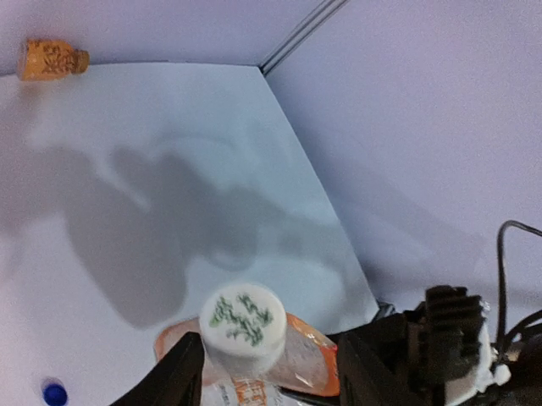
Does `assert z(the white cap located at (243, 323)) <= z(the dark blue cap located at (53, 389))` pass, with z the distance along the camera's optical axis?
yes
Moving the white cap located at (243, 323) and the dark blue cap located at (53, 389) only sideways so that one eclipses the other as seen from the camera, which does the eclipsing, the white cap located at (243, 323) or the dark blue cap located at (53, 389)?
the white cap
To correct an aim that landed on the white cap located at (243, 323) when the dark blue cap located at (53, 389) was the target, which way in the image should it move, right or left?
left
If a detector's box slid from the white cap located at (243, 323) onto the dark blue cap located at (53, 389) by mistake, did it slide left or right?
left
If this picture were rotated 90 degrees counterclockwise, which of the dark blue cap located at (53, 389) or the white cap located at (243, 323) would be further left?
the white cap
